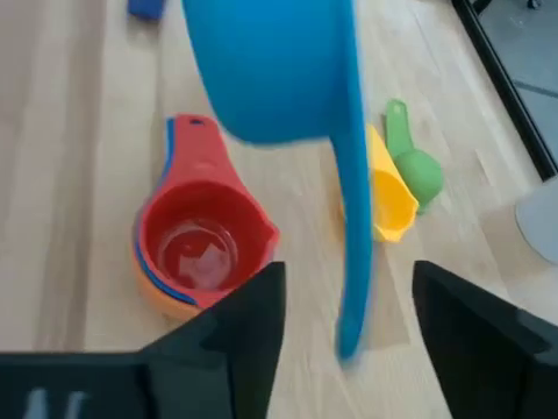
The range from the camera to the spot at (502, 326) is 63 mm.
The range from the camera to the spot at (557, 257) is 397 mm.
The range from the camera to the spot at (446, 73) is 522 mm.
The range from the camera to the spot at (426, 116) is 455 mm.
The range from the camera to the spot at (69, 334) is 228 mm.
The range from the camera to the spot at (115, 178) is 282 mm.
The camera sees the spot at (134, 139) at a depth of 302 mm.
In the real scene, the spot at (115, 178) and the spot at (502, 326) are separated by 273 mm, point to point.
